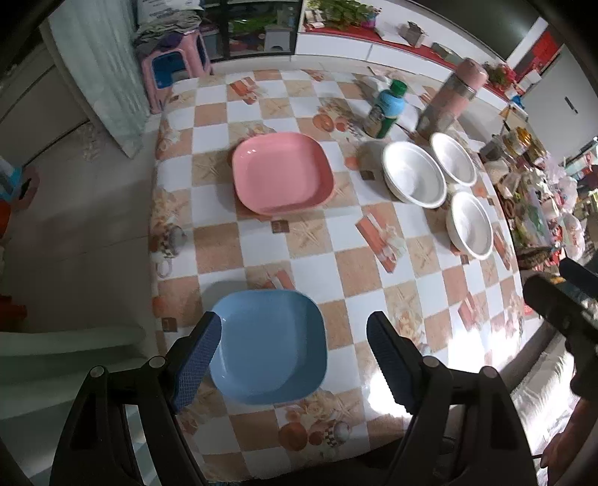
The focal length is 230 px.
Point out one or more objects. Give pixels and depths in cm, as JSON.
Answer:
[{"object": "pink square plate", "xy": [282, 172], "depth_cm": 33.0}, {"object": "blue square plate", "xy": [268, 348], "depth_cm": 26.4}]

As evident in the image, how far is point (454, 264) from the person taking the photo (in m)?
0.333

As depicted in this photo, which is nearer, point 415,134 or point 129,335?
point 415,134

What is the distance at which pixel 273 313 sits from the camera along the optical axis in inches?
10.73

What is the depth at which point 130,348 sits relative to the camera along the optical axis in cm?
68.3

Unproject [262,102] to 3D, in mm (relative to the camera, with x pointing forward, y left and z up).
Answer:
(364, 59, 288)

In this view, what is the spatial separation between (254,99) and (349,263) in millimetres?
349

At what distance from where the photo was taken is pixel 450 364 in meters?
0.290

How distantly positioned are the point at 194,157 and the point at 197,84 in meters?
0.219

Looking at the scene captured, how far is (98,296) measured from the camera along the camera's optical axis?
712 millimetres

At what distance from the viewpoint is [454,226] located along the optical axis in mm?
302

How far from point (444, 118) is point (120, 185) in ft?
4.077

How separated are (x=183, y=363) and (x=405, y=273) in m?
0.324

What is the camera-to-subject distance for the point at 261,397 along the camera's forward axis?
23.7 centimetres

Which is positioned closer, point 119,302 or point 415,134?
point 415,134

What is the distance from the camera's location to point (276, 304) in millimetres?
270

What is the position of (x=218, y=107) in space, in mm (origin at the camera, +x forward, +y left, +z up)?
(348, 141, 276)

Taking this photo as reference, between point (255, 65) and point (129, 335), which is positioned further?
point (255, 65)
